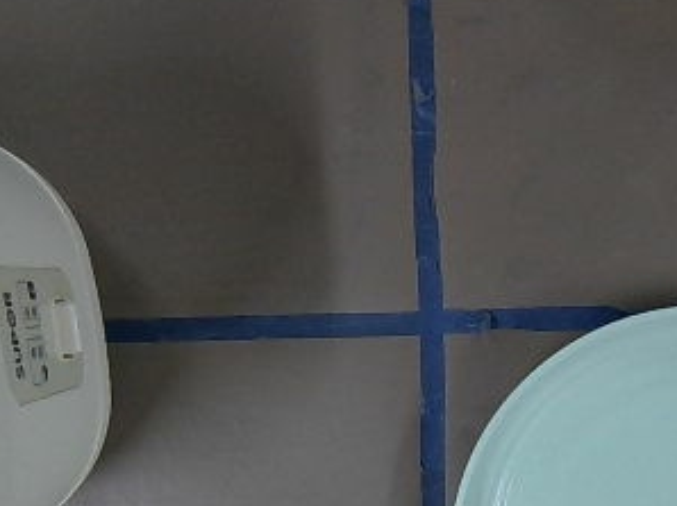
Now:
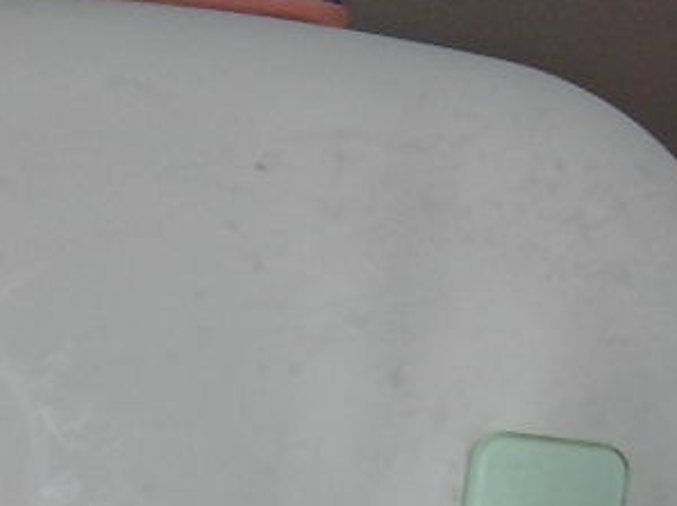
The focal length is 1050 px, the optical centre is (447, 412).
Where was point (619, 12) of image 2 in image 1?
[36, 16]
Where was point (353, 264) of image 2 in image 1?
out of view
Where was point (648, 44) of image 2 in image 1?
[65, 33]
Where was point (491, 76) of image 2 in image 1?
out of view
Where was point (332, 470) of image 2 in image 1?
out of view
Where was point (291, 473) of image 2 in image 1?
out of view
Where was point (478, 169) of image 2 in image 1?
out of view
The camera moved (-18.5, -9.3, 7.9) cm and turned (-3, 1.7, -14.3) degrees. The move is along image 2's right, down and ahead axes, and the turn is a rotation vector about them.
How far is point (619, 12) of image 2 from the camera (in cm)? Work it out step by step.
In image 1: (36, 16)
Lens distortion: small
With the camera's turn undone = (36, 16) rotated by (3, -1.7, 14.3) degrees = (112, -150)
Parallax in x = 112 - 619 = -507 px
Pixels from centre = 112 - 447 = -335 px
Depth = (focal length * move right - pixels from centre * move ahead) / parallax = (1050 * (-18.5) - (-335) * 7.9) / (-507) = (-19425 - (-2646.5)) / (-507) = -16778.5 / (-507) = 33.1 cm
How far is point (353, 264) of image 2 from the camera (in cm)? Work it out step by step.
In image 1: out of view, so can't triangulate
Estimated depth ≈ 16.2 cm
